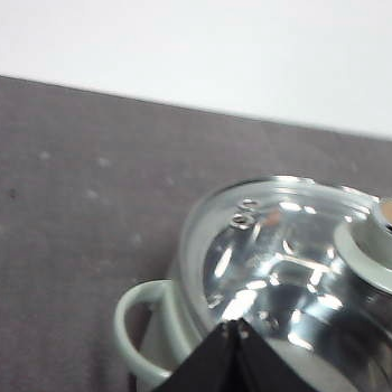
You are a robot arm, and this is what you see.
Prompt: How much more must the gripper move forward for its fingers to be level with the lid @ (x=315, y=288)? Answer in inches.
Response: Around 9.1 in.

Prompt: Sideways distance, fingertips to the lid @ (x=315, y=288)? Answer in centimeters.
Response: Right: 6.2 cm.

